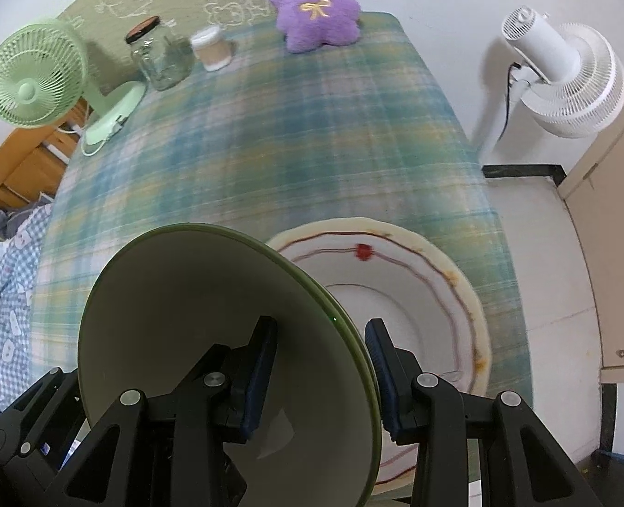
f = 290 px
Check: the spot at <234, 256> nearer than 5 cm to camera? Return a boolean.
False
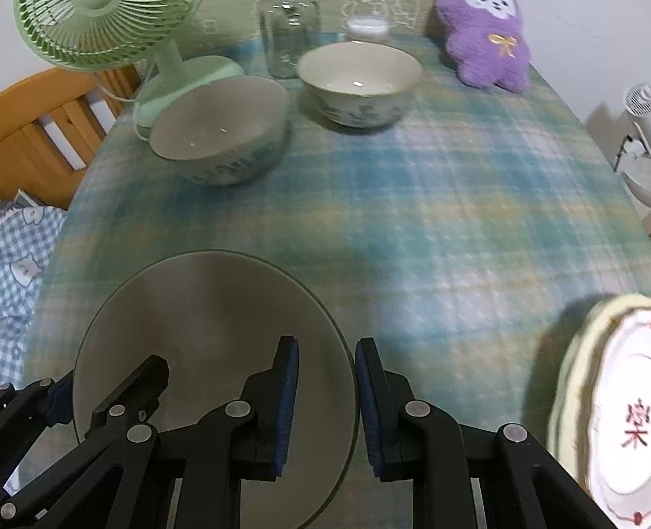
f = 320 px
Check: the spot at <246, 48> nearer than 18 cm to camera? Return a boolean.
False
